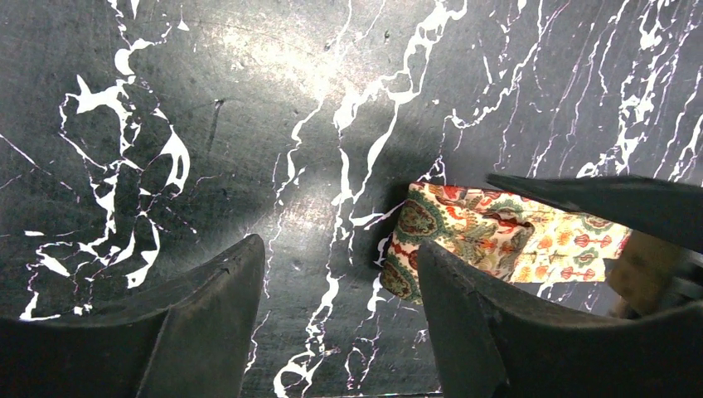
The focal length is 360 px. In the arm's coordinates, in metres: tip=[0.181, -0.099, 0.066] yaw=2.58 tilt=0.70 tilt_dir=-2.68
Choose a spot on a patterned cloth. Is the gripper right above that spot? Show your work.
Patterned cloth: at (528, 238)
Spot straight below the gripper: (300, 208)
Offset right in the image: about 0.120 m
Offset up in the image: about -0.019 m
Image right, in the arm's axes = (cos(yaw), sin(yaw)) = (cos(2.58), sin(2.58)) = (-0.846, 0.533)
Image up, in the arm's axes = (-sin(yaw), cos(yaw)) = (-0.533, -0.846)
Move = offset right * image right + offset up * image up = 0.120 * (-0.846, 0.533) + (-0.019) * (-0.533, -0.846) = (-0.091, 0.080) m
Goal = tip + move = (0.181, -0.099) + (-0.091, 0.080) = (0.090, -0.019) m
Length of the move = sqrt((-0.091)^2 + 0.080^2) = 0.121 m
Lined up (within 0.02 m)? 0.121 >= 0.02, so no
